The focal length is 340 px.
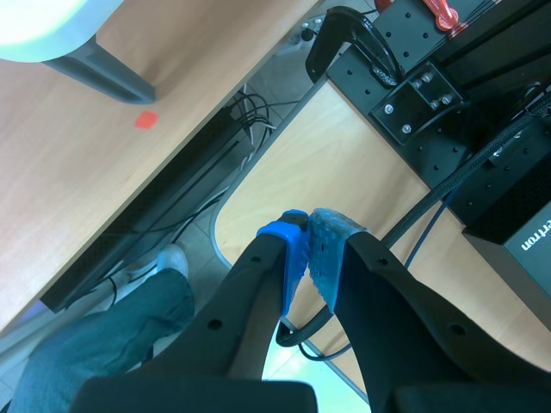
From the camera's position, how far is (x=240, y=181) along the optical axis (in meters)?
0.411

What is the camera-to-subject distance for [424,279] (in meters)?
0.425

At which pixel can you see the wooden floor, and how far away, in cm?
(78, 146), 41.2 cm

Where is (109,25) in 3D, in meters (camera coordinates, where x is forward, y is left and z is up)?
(0.393, 0.197, 0.221)

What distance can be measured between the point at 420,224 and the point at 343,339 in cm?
17.4

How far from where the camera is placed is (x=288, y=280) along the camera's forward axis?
0.111m

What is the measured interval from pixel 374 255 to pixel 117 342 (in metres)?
0.873

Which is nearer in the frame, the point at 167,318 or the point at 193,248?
the point at 167,318

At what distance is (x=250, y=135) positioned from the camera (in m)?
1.002

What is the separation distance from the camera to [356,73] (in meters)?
0.386

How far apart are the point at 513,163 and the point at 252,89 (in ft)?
2.675

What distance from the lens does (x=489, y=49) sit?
0.261 m

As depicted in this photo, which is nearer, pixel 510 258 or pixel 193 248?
pixel 510 258

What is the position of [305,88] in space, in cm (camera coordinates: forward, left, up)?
(106.2, -8.5, 39.3)

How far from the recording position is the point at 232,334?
6.6 cm

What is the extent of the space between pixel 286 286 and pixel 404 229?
317 millimetres

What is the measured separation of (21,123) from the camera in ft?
1.337

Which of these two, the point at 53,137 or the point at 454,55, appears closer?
the point at 454,55
